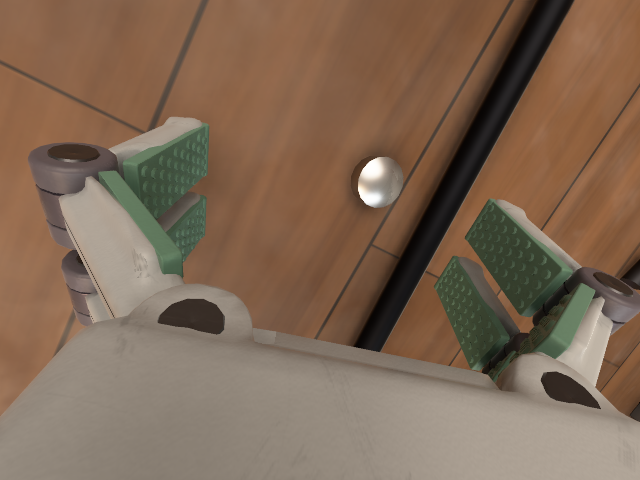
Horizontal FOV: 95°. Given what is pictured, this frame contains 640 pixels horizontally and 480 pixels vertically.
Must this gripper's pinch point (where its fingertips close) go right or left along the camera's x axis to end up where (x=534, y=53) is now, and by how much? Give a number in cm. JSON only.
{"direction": "right", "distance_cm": 10.6}

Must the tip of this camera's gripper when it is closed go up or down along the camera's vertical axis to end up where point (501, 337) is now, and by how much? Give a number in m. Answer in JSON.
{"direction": "down", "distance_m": 0.043}

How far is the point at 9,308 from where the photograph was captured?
0.137 meters

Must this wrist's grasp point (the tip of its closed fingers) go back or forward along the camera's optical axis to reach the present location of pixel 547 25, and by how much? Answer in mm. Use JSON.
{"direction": "forward", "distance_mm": 26}

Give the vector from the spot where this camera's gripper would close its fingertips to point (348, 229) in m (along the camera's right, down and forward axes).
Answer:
(0.009, 0.004, 0.049)

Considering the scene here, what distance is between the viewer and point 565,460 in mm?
34

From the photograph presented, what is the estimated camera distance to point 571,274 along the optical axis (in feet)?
0.274

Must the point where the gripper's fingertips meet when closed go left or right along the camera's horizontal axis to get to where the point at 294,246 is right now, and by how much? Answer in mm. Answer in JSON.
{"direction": "left", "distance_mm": 23}

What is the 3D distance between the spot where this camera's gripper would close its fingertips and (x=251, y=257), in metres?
0.061

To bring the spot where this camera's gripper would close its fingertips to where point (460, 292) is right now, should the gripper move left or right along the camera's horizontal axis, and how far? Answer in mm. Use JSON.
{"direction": "right", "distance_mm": 52}

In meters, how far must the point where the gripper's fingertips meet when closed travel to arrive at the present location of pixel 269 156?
0.051

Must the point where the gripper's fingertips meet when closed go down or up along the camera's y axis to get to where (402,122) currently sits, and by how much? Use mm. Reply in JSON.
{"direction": "up", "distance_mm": 56}

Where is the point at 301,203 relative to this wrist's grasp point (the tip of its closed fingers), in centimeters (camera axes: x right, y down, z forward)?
(-1.8, -1.0, 3.4)

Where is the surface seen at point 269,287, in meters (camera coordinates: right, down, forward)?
(-0.030, 0.028, 0.174)

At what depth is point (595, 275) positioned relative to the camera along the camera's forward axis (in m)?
0.081

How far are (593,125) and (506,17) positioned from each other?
0.362 ft

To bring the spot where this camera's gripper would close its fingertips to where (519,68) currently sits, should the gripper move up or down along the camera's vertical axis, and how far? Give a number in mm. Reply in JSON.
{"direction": "up", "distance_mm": 82}

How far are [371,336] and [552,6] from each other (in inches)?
8.12

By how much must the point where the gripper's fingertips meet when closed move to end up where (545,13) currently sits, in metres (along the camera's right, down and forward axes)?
(0.109, -0.108, 0.025)
